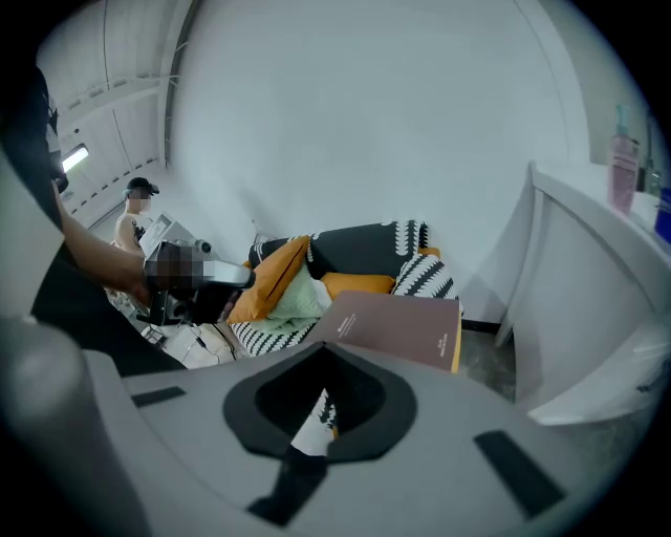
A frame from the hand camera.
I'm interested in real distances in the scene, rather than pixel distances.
### Based on this photo, what's the distance between the spot at 202,141 and the spot at 466,304? Reply in plain English.
Straight-line distance, the spot at 202,141 to the spot at 466,304: 88 inches.

### Based on this photo, what's the distance between the spot at 269,232 and the spot at 309,279? Reply in plain English.
Straight-line distance, the spot at 269,232 to the spot at 309,279: 25 inches.

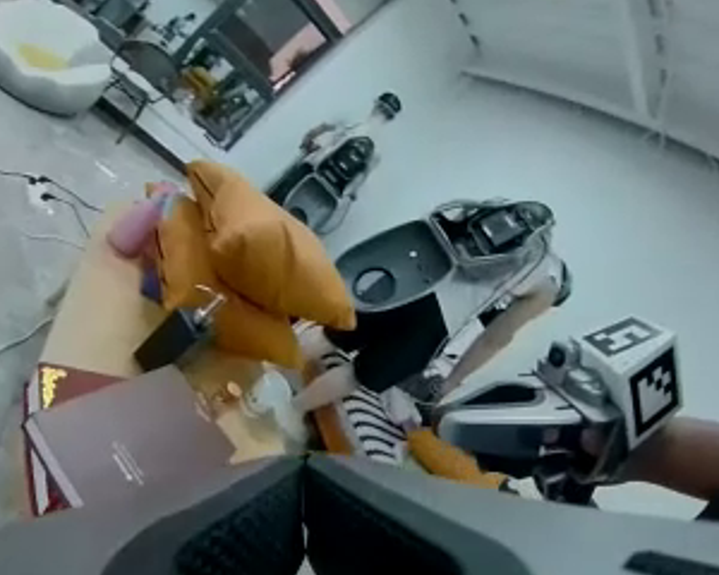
### Based on this photo, what's the distance between the spot at 125,51 and the spot at 183,39? Reply in plain English.
Straight-line distance, the spot at 125,51 to the spot at 183,39: 29 inches.

### Based on this photo, what's the distance between the spot at 480,46 and the spot at 168,13? Reply in plain English.
Straight-line distance, the spot at 480,46 to the spot at 168,13: 115 inches.

